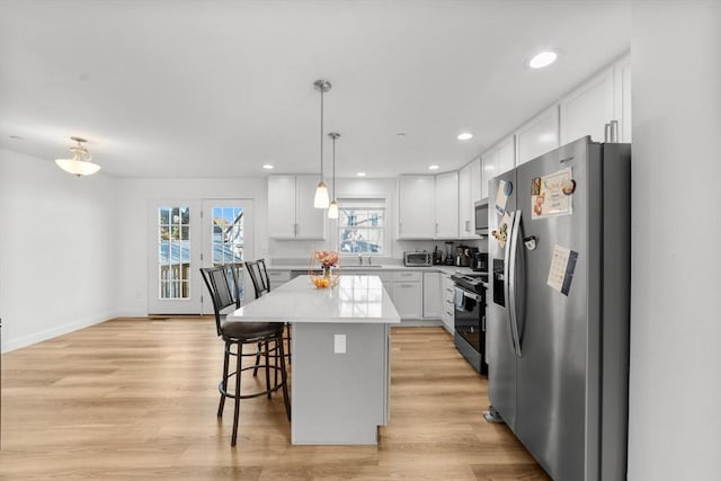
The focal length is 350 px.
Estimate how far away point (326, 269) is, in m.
3.109
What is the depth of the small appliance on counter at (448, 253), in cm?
542.8
